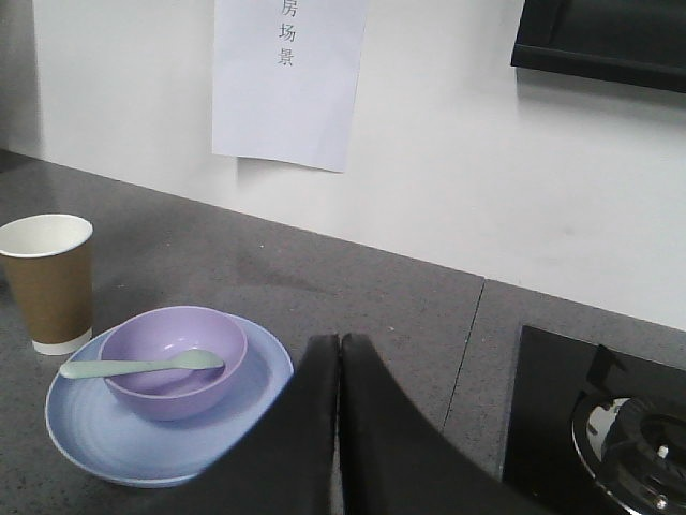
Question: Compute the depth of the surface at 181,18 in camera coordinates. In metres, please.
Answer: The camera is 0.789 m from the surface at 181,18.

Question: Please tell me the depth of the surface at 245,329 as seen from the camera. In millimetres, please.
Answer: 587 mm from the camera.

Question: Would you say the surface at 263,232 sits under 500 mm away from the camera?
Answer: No.

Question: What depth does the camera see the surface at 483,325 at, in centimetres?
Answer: Looks like 67.7 cm.

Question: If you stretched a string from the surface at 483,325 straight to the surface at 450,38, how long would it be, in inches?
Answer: ~14.4 in

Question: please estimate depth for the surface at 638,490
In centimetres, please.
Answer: The camera is 45.8 cm from the surface at 638,490.

